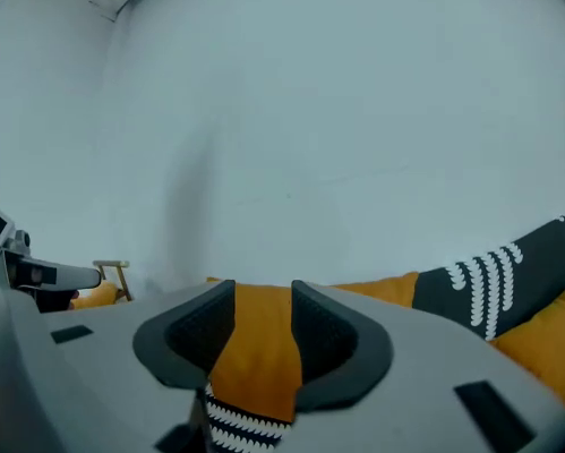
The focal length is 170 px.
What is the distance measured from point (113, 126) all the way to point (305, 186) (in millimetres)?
1086

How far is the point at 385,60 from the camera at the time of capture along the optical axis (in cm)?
30.9

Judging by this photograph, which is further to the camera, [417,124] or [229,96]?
[229,96]

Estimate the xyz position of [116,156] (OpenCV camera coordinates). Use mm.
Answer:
(-882, -342, 619)

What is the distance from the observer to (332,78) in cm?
36.0

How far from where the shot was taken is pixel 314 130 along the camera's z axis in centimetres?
41.0

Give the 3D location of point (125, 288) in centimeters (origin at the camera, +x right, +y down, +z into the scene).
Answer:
(-63.3, 28.0, 53.4)

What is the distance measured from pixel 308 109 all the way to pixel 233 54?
348 millimetres

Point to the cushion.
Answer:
(377, 288)

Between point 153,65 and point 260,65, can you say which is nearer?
point 260,65

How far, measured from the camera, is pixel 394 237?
424 mm

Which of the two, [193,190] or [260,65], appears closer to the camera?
[260,65]

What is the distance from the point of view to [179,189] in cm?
55.7

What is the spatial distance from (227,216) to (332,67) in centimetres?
55.0

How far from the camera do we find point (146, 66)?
0.47 meters

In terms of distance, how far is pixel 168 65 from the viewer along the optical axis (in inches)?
17.58

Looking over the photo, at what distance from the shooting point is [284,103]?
16.01 inches

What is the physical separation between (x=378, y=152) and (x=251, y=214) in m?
0.39
